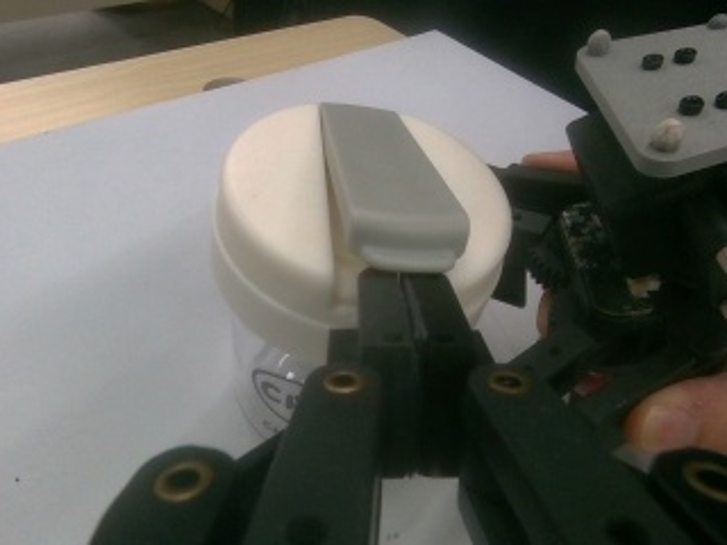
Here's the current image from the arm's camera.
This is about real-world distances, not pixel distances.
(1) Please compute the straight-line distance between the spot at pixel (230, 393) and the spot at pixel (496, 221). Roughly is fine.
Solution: Estimated: 135 mm.
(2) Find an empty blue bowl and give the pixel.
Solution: I can't spot any empty blue bowl.
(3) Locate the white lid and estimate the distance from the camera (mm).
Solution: (323, 228), 106 mm
